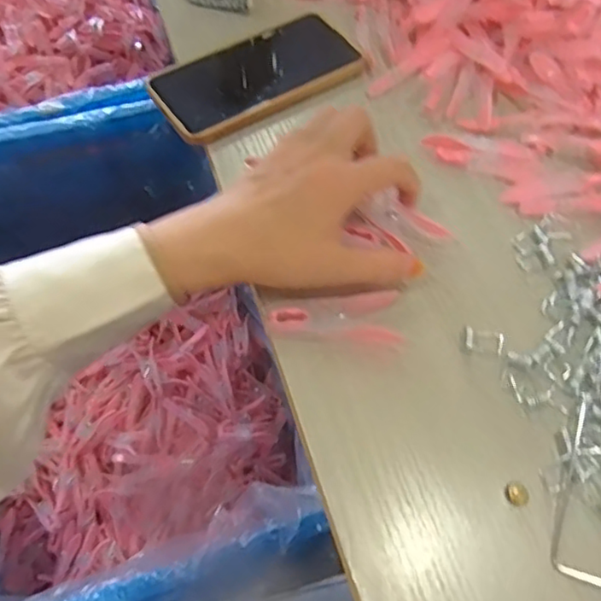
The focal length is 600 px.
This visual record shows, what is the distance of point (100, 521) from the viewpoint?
31.36 inches

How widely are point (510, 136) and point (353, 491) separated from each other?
283mm

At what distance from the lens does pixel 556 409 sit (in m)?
0.34

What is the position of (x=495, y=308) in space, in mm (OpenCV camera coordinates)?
(119, 5, 371)

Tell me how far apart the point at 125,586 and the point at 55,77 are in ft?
2.45

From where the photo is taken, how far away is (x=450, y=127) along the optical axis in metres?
0.45

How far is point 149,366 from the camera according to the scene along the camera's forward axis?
0.83m

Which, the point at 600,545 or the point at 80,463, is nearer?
the point at 600,545

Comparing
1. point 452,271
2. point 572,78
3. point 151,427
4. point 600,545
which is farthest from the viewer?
point 151,427

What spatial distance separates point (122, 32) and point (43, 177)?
0.30 meters

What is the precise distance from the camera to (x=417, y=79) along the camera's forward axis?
45.5 centimetres

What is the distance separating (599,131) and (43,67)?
2.773ft

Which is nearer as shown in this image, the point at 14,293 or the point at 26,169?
the point at 14,293

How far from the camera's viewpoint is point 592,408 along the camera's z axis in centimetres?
33.6

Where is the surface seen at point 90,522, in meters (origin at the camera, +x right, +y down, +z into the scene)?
(-0.273, 0.289, 0.794)

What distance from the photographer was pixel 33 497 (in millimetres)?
819

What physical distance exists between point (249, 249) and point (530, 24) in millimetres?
303

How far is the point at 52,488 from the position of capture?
80.2 centimetres

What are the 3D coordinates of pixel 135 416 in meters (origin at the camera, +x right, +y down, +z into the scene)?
(-0.226, 0.158, 0.829)

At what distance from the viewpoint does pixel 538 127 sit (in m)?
0.43

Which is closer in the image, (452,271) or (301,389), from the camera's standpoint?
(301,389)

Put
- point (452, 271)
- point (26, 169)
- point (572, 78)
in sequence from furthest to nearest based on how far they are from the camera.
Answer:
point (26, 169), point (572, 78), point (452, 271)

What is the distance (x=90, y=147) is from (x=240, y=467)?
527mm
